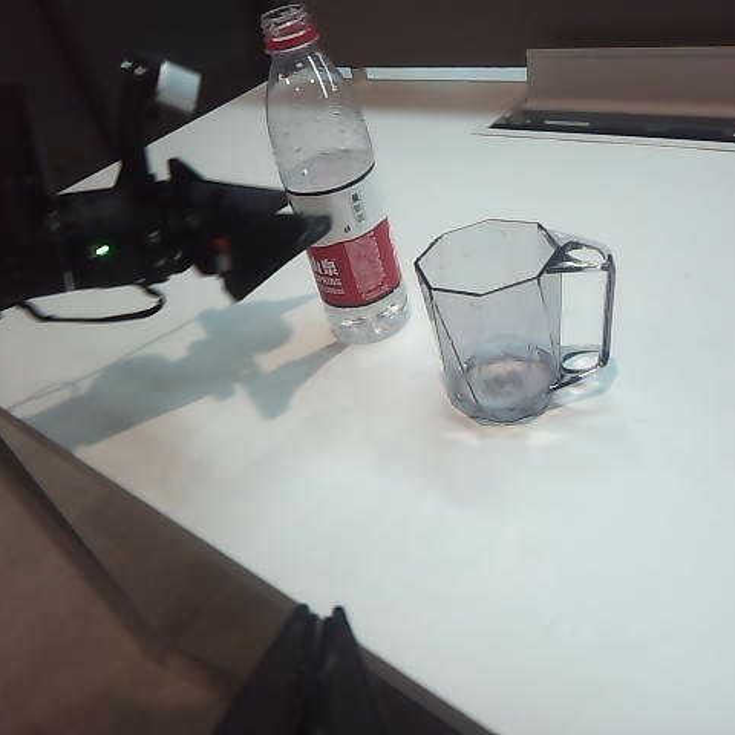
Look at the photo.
### Determine the left-right offset of the bottle at (x=319, y=130) from the fingertips.
Left: 0.040m.

### For the mug at (x=489, y=274), what's the left/right correction for the gripper?
Right: 0.064m.

### Would moving the gripper 0.7m in its pointing direction leave it still before the mug at (x=489, y=274)?
No.

